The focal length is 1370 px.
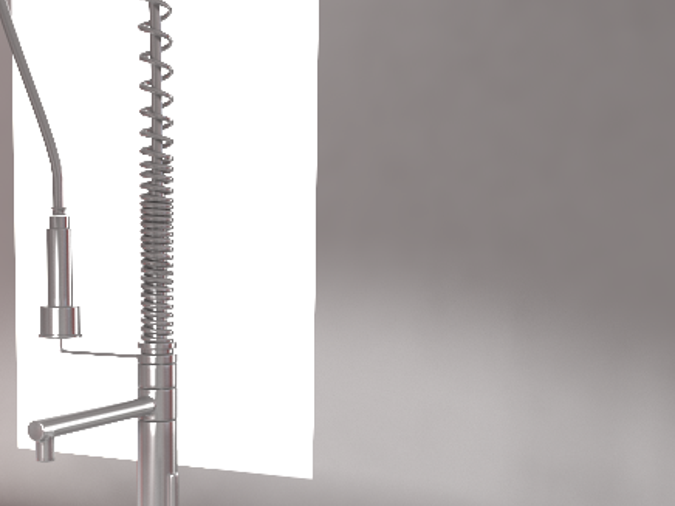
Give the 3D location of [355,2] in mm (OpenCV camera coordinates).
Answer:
(58, -901, 5105)

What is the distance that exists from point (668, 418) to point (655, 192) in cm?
75

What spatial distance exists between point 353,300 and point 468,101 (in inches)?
32.7

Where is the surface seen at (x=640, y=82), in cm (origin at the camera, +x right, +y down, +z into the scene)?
(99, -55, 470)

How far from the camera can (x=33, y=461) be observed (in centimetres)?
575

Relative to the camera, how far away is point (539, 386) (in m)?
4.85

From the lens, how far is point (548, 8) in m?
4.82

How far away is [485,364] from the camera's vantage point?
16.2ft

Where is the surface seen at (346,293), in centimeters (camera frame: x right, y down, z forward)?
(3, 15, 514)

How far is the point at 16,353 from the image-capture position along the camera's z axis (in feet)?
18.9

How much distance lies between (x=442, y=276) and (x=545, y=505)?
35.0 inches

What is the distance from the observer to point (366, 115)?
5.10 m

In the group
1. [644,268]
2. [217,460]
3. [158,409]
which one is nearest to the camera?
[158,409]

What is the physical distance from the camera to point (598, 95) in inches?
187

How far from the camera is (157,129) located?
1.34 metres

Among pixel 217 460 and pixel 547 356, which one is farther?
pixel 217 460

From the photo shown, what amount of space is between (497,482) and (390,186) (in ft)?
3.71

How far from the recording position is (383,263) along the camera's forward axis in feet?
16.7

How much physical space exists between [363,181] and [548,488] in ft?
4.23

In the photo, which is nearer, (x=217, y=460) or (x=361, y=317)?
(x=361, y=317)

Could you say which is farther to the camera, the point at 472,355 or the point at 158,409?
the point at 472,355

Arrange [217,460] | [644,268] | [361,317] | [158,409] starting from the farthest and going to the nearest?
[217,460], [361,317], [644,268], [158,409]

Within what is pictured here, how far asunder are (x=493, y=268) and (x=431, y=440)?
67 centimetres
